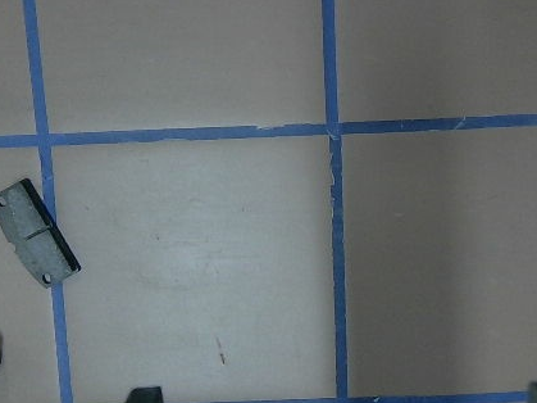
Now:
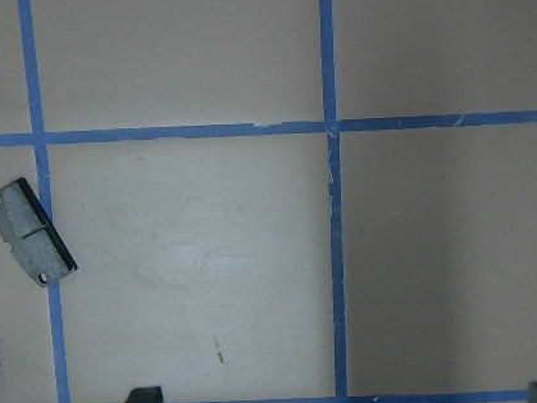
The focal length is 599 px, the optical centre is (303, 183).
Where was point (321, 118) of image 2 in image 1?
[323, 121]
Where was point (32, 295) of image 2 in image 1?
[36, 296]
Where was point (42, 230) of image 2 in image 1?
[47, 231]
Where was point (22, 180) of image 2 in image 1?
[26, 181]
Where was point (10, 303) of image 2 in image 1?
[14, 303]
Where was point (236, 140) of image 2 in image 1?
[239, 142]
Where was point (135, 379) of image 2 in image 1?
[137, 379]
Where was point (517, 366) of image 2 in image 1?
[517, 368]
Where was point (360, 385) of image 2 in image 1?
[361, 386]
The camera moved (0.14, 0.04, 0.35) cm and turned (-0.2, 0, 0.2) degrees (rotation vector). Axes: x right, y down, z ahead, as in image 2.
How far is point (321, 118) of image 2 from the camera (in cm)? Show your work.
Same point in image 1: (323, 121)
Lens distortion: small
With the camera's turn undone = (323, 121) rotated by (0.2, 0, -0.2) degrees = (323, 119)
Disparity in x = 323 − 321 = 2 px, too small to triangulate
Depth ≈ 48.4 cm
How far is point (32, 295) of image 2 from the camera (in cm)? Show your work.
Same point in image 1: (36, 296)
Lens distortion: small
With the camera's turn undone = (36, 296) rotated by (0.2, 0, -0.2) degrees = (37, 295)
Disparity in x = 37 − 32 = 5 px, too small to triangulate
Depth ≈ 51.0 cm
